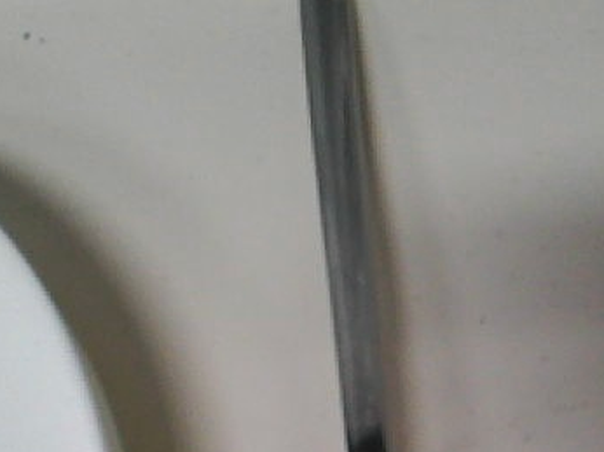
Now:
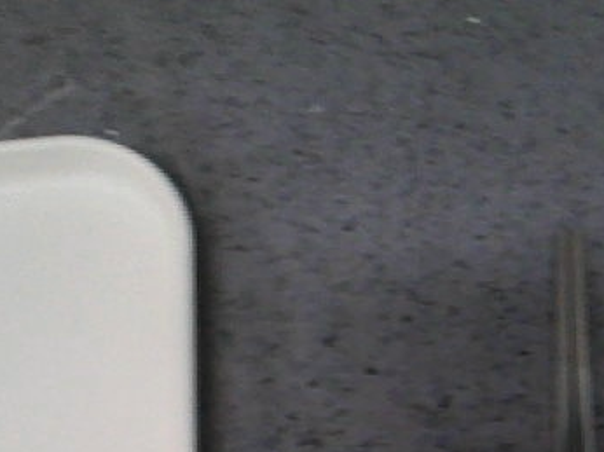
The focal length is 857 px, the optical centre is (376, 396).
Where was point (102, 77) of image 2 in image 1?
out of view
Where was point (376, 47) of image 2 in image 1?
out of view
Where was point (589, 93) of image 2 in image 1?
out of view
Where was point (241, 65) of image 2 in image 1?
out of view
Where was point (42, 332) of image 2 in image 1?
out of view
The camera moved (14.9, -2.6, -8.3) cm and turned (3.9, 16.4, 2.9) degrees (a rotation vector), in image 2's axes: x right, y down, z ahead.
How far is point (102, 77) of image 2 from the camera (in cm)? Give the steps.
In image 1: out of view, so can't triangulate
Depth ≈ 24.6 cm
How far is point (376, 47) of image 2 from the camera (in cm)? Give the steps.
In image 1: out of view, so can't triangulate
Depth ≈ 25.1 cm
